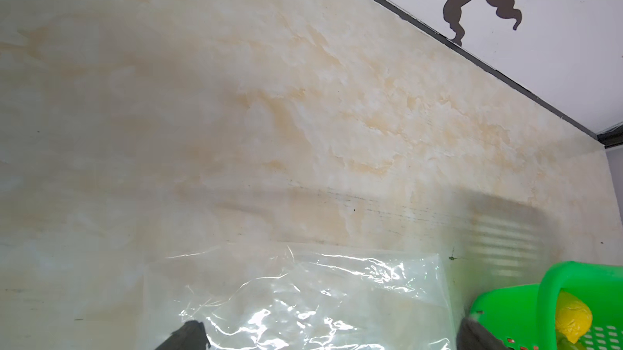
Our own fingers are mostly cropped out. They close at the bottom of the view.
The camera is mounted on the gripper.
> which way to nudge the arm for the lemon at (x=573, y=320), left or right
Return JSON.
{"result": "right"}
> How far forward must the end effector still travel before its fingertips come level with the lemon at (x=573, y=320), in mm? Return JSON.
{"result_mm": 123}
